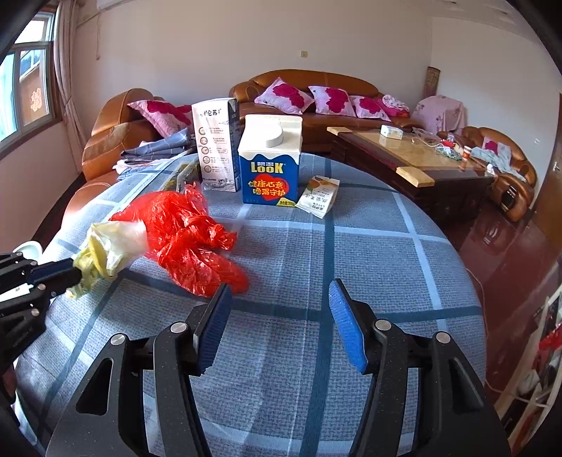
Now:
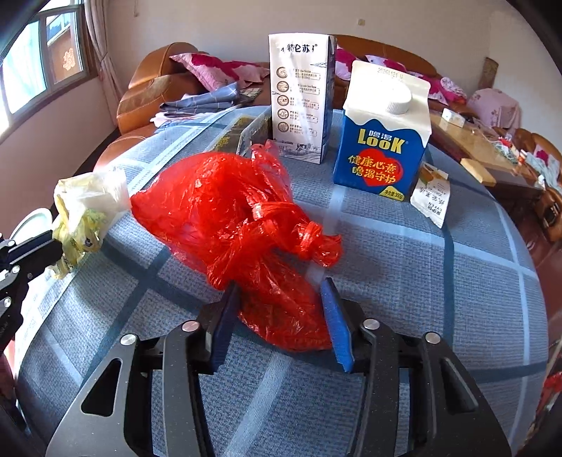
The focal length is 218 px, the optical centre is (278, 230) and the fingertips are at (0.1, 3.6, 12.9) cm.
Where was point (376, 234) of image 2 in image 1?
[268, 229]
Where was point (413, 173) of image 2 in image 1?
[297, 185]
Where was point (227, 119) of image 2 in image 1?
[173, 166]
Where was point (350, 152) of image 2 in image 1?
[248, 179]
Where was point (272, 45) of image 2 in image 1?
[194, 112]
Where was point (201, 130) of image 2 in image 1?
[154, 176]
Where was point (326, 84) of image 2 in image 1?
[230, 135]
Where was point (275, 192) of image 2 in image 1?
[197, 211]
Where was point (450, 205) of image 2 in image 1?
[340, 202]
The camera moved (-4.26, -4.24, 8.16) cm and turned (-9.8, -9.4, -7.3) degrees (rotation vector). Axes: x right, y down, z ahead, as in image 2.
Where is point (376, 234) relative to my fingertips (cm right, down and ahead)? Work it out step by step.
Same point in image 1: (268, 229)
Lens distortion: too large to triangulate
Depth ≈ 14.9 cm
Right of the camera ≈ 7.3 cm
Down from the camera ≈ 0.3 cm
From the fingertips = (right, down, depth) - fingertips = (7.3, 0.3, 14.9) - (0.1, 3.6, 12.9) = (7.2, -3.3, 2.0) cm
Between the fingers? no
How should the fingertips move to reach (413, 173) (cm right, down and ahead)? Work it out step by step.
Same point in image 1: (297, 185)
Lens distortion: too large to triangulate
Depth ≈ 15.4 cm
Right of the camera ≈ 11.5 cm
Down from the camera ≈ -4.8 cm
From the fingertips = (right, down, depth) - fingertips = (11.5, -4.8, 15.4) - (0.1, 3.6, 12.9) = (11.4, -8.4, 2.5) cm
Between the fingers? no
